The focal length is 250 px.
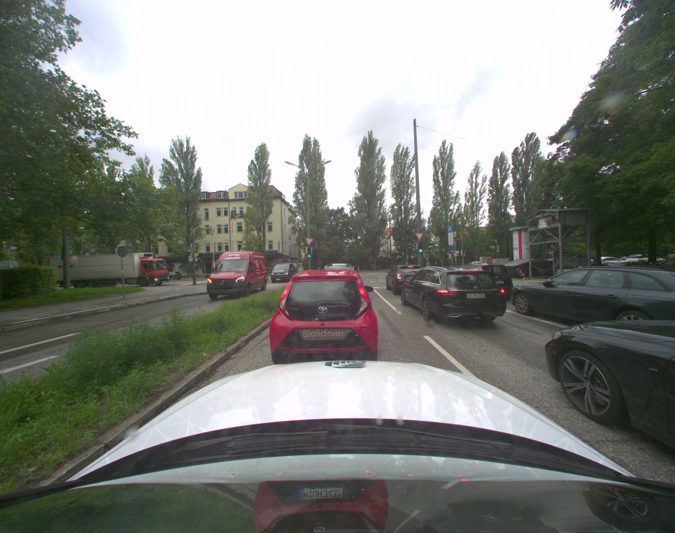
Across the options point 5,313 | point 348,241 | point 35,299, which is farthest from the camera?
point 348,241

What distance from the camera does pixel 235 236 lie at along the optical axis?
5896 centimetres

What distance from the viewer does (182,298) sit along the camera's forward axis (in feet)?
48.2

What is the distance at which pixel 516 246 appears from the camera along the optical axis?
23.6 metres

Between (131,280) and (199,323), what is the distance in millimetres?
29782

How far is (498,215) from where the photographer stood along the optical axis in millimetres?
59957

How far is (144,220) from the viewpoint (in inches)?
536

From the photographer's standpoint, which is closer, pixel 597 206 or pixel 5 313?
pixel 5 313

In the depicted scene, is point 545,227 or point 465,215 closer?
point 545,227

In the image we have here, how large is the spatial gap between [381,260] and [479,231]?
1019 inches

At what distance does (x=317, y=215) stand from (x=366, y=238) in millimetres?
10835

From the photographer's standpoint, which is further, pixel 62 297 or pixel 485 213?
pixel 485 213

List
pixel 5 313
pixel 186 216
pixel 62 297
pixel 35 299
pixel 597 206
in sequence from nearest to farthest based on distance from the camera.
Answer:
1. pixel 5 313
2. pixel 35 299
3. pixel 62 297
4. pixel 597 206
5. pixel 186 216

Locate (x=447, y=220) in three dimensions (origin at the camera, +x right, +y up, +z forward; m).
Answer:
(22.88, 9.70, 55.02)

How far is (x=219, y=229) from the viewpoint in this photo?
207 ft

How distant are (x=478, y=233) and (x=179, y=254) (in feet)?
218

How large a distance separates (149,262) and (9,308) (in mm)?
17876

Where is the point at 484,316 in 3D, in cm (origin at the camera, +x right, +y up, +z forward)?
(343, -122, 609)

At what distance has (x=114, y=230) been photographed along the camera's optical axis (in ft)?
56.9

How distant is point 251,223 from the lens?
5250 cm

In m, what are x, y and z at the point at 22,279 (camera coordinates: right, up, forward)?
(-17.76, -0.77, 14.01)

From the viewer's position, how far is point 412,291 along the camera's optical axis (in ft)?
26.8

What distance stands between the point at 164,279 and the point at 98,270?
20.9 ft
